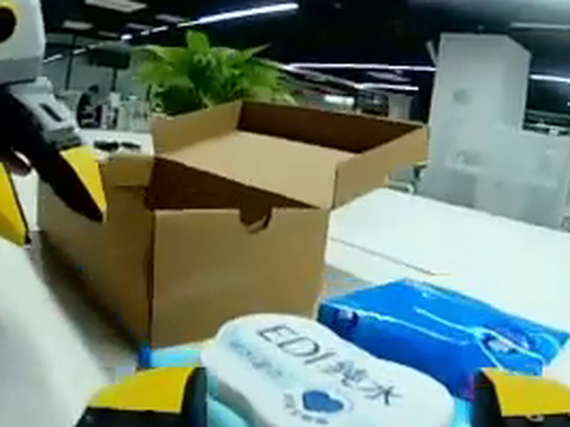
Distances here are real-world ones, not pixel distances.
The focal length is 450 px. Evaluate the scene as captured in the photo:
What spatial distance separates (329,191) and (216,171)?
0.430 feet

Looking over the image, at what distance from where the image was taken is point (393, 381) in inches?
6.22

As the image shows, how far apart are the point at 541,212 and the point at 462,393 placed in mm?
1096

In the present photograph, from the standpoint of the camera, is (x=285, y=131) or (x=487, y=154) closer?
(x=285, y=131)

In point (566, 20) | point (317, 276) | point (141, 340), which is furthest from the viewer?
point (566, 20)

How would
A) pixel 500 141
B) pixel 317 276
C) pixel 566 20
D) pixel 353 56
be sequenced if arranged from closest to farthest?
1. pixel 317 276
2. pixel 500 141
3. pixel 566 20
4. pixel 353 56

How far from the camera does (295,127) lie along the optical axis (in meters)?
0.539

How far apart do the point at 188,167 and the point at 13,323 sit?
262 mm

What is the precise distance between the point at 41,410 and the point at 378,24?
224.88 inches

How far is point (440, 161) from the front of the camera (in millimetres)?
1348

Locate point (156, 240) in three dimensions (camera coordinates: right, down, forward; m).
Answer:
(-0.073, 0.016, 0.249)

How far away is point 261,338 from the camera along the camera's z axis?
191 millimetres

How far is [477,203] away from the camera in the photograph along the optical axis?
123.6 cm

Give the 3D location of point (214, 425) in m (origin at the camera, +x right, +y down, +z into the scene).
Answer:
(-0.025, 0.074, 0.142)

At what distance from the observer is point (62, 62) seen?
17.935 feet

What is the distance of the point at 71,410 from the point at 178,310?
0.321 ft

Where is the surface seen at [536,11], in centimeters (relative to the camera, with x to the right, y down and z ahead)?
(272.5, -216.1, 395.4)

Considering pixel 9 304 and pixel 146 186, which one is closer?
pixel 9 304

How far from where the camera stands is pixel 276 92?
3.426 ft

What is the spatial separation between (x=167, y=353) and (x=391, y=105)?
5.716 meters

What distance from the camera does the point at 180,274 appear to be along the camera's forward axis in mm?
266

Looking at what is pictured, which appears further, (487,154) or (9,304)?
(487,154)

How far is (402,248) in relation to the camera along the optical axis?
62.5 centimetres
